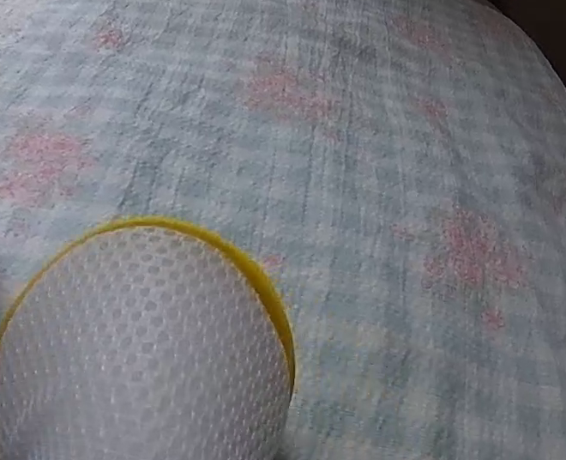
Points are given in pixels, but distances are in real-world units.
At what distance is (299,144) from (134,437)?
150mm

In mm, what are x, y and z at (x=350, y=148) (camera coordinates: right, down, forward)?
(29, -34, 218)

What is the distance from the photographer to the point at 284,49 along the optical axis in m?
0.270

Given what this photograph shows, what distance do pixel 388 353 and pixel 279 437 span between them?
0.054 metres

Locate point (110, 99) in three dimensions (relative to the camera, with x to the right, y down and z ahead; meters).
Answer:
(-0.070, -0.058, 0.213)

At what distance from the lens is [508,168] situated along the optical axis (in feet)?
0.794

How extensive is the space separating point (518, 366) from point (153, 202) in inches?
5.34

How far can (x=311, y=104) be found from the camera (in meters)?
0.237

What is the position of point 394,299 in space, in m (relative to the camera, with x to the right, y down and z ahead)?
(0.036, 0.021, 0.167)

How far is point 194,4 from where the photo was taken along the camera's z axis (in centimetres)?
29.4

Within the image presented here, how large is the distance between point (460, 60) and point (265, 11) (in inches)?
4.91

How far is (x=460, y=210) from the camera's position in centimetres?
20.9

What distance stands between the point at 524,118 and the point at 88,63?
240mm

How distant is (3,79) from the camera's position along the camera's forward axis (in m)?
0.215

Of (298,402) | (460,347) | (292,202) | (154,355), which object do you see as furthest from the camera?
(292,202)

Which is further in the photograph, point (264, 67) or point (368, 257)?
point (264, 67)

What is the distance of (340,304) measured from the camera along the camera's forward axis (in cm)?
16.1

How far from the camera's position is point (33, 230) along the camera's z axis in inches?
6.14

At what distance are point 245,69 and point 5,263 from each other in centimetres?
15.1

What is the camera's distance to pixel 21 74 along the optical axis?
0.720 feet

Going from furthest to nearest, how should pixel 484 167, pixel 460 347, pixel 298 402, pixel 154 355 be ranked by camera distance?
pixel 484 167 → pixel 460 347 → pixel 298 402 → pixel 154 355

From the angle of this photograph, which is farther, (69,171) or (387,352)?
(69,171)

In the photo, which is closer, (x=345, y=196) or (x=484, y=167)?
(x=345, y=196)
